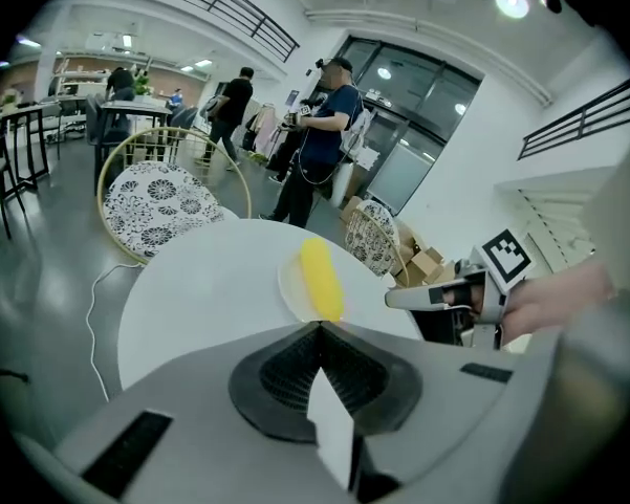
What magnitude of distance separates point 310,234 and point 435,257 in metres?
2.83

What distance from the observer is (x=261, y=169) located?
329.3 cm

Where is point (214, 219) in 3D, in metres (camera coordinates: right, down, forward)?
(-0.379, -0.120, 0.533)

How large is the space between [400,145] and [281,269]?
3.85 meters

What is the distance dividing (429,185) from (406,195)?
0.52 metres

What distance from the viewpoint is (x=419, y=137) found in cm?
249.4

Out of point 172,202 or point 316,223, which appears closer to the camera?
point 172,202

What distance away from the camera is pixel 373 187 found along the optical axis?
3223mm

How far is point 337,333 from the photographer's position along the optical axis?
0.304ft

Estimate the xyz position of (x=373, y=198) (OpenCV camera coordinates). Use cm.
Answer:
(129.9, -118.1, 327.7)

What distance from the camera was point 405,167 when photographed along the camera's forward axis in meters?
2.80

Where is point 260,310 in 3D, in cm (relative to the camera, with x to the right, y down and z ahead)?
(-7.1, 7.7, 19.6)

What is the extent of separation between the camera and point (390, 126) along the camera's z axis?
2.69 m

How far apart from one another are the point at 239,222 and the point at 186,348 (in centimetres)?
24.5

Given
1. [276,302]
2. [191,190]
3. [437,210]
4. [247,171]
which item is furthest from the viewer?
[247,171]

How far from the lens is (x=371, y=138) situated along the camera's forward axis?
2.94 m

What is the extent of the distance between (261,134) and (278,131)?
45.3 centimetres

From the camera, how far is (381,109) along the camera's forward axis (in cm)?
262.6

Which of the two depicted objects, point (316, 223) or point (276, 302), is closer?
point (276, 302)

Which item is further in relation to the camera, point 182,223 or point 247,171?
point 247,171

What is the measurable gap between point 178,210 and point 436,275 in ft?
10.56

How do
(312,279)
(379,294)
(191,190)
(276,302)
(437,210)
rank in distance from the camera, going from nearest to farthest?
1. (276,302)
2. (312,279)
3. (379,294)
4. (191,190)
5. (437,210)

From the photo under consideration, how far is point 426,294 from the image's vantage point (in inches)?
6.24
